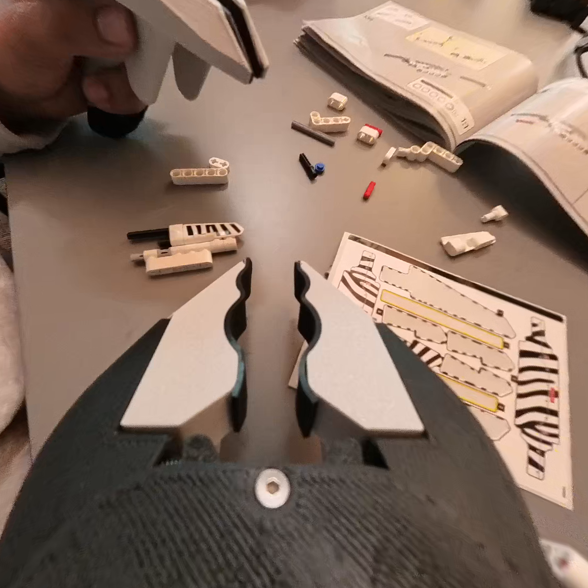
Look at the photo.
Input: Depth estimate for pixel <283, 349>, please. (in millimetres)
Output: ~163mm
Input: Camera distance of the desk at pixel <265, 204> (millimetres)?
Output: ~201mm
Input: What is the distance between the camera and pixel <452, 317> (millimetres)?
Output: ~181mm
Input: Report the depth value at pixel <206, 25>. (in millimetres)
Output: ~107mm
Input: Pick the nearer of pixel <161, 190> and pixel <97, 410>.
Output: pixel <97, 410>
